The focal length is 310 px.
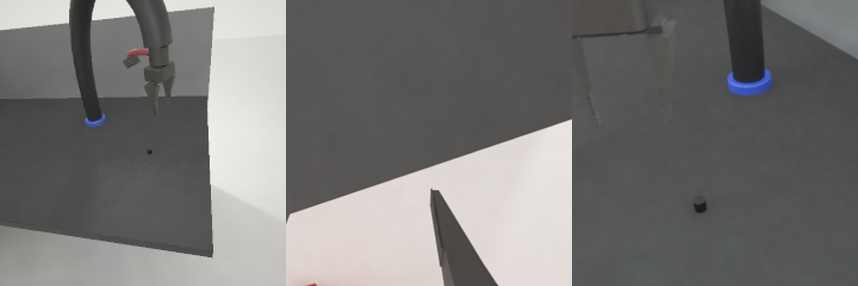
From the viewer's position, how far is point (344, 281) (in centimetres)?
152.8

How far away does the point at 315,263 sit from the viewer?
144.8 centimetres

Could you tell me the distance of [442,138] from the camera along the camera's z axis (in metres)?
0.35

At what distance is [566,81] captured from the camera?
33.1 centimetres

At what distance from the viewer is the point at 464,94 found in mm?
329

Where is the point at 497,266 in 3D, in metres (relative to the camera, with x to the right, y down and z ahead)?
(0.317, 0.585, 1.523)

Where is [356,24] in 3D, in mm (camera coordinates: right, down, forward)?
(-68, -110, 285)

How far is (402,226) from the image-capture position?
1.35 m

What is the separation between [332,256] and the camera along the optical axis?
56.32 inches

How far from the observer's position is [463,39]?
0.30 metres

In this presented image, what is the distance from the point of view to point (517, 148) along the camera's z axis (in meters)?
1.19

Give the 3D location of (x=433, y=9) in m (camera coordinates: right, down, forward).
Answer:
(0.003, -0.120, 0.285)
